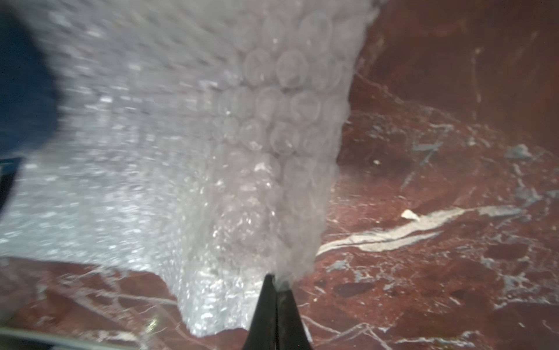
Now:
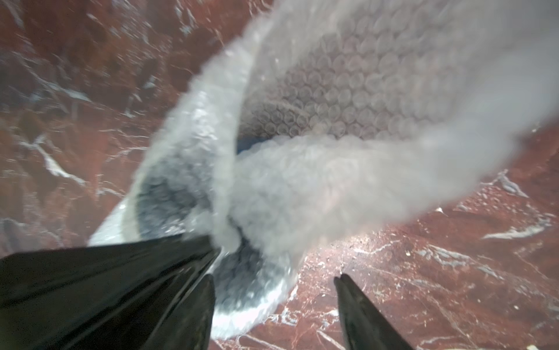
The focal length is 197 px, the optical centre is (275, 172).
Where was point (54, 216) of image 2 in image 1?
out of view
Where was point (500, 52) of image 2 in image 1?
out of view
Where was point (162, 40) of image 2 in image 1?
out of view
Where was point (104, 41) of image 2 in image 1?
out of view
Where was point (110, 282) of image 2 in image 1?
moved
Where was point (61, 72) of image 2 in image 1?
out of view
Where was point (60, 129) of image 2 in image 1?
out of view
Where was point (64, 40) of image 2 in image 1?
out of view
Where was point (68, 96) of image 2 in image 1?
out of view
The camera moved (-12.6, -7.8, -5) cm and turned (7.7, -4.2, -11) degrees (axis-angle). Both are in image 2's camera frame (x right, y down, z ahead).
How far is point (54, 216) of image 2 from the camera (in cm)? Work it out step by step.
Same point in image 1: out of view, so can't triangulate
Estimated depth ≈ 28.9 cm
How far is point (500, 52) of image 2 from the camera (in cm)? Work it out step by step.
Same point in image 1: out of view, so can't triangulate
Estimated depth ≈ 11.8 cm
